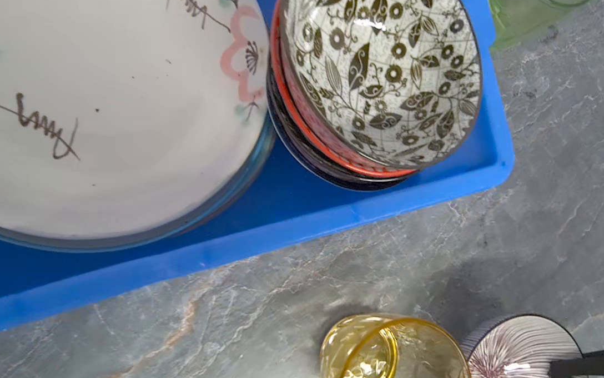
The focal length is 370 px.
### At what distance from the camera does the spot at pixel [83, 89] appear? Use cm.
24.2 centimeters

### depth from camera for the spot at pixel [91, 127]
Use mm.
239 millimeters

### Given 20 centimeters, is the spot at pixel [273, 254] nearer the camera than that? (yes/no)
no

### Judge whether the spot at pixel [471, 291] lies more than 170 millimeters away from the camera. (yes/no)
yes

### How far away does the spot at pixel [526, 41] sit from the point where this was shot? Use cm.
34.9 centimeters

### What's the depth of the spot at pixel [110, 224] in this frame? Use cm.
22.3 centimeters

